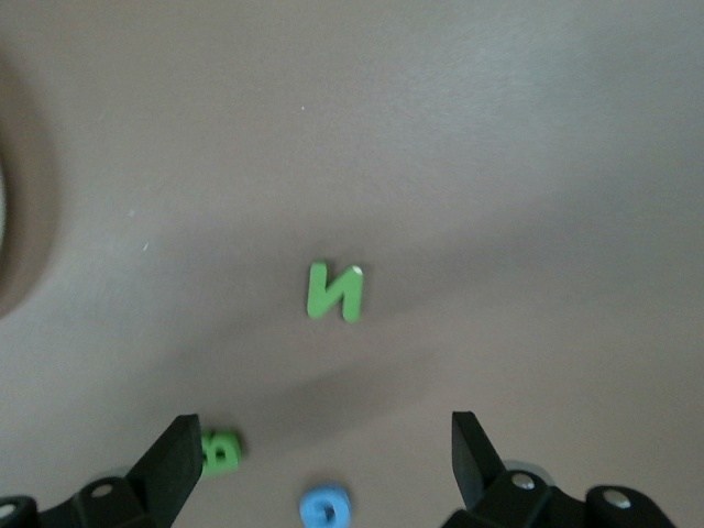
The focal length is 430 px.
### Looking at this photo, what's the depth of the point at (556, 172)?
[A] 0.496 m
[B] 0.231 m
[C] 2.295 m
[D] 1.067 m
[B] 0.231 m

### In this picture, how far from the camera is the point at (275, 132)?
[A] 0.112 m
[B] 0.225 m
[B] 0.225 m

### Is the point at (90, 481) or is the point at (342, 156) the farther one from the camera?
[A] the point at (342, 156)
[B] the point at (90, 481)
[B] the point at (90, 481)

### Where along the depth axis is the point at (666, 316), counting from the camera?
[A] 1.050 m
[B] 0.509 m
[C] 0.247 m
[C] 0.247 m

